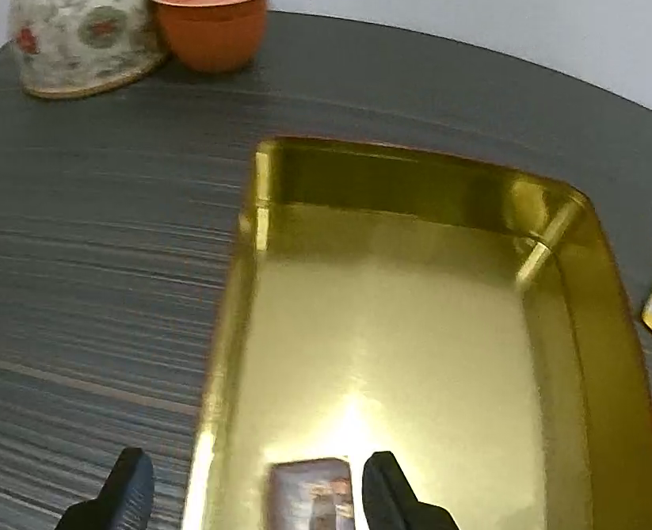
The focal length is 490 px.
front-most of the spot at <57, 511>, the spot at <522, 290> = the spot at <57, 511>
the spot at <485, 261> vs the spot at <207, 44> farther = the spot at <207, 44>
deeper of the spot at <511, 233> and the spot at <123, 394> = the spot at <511, 233>
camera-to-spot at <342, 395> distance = 20.4 centimetres
